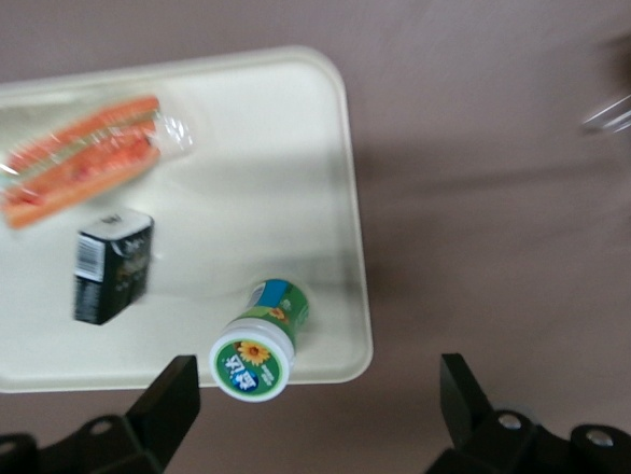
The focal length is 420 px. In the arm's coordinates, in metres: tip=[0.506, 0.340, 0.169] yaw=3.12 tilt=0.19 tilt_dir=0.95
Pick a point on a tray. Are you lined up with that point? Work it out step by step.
Tray: at (256, 207)
Spot straight below the gripper: (361, 221)
Gap right in the picture ≈ -0.081 m
Gap up in the picture ≈ 0.011 m
Picture right, in the arm's axes = (cos(yaw), sin(yaw)) = (cos(3.12), sin(3.12)) = (-1.000, 0.022)
Picture up, in the arm's axes = (-sin(yaw), cos(yaw)) = (-0.022, -1.000)
Move = gap right × picture right + gap up × picture up = -0.081 × (-1.000, 0.022) + 0.011 × (-0.022, -1.000) = (0.081, -0.013) m
New position = tip + move = (0.506, 0.340) + (0.081, -0.013) = (0.587, 0.327) m
Distance to move = √(0.081² + (-0.013)²) = 0.082 m
Lined up (within 0.02 m)? 0.082 ≥ 0.02, so no
